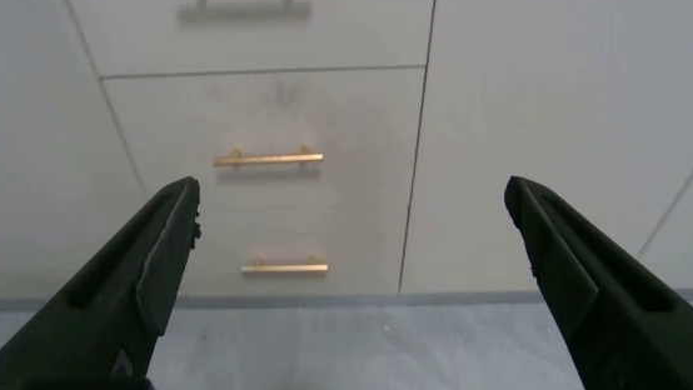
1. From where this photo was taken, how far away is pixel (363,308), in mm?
844 mm
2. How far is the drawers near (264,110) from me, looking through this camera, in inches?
22.2 in
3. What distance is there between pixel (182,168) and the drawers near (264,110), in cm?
16.7 cm
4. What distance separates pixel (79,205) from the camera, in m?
0.657 m
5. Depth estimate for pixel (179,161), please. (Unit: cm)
61.0 cm
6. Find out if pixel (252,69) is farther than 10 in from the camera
yes
